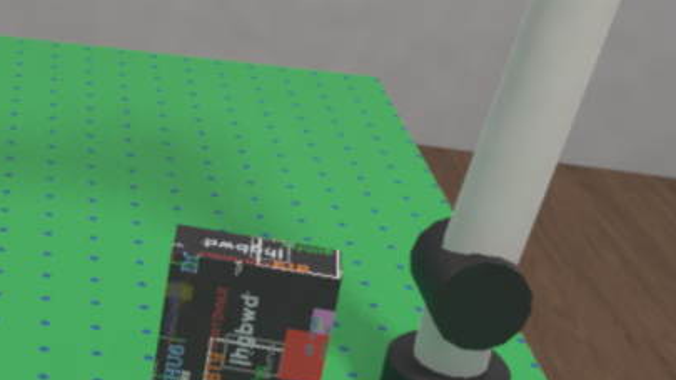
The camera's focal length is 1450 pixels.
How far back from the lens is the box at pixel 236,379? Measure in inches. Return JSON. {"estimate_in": 31.9}
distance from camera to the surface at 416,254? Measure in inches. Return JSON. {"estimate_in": 39.7}
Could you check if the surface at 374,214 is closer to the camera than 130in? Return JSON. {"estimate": true}
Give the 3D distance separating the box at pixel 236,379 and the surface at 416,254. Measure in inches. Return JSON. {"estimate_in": 9.3}
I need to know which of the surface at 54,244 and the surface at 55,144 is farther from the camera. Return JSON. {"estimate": "surface at 55,144"}
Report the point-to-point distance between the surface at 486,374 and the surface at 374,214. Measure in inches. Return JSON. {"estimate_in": 13.0}
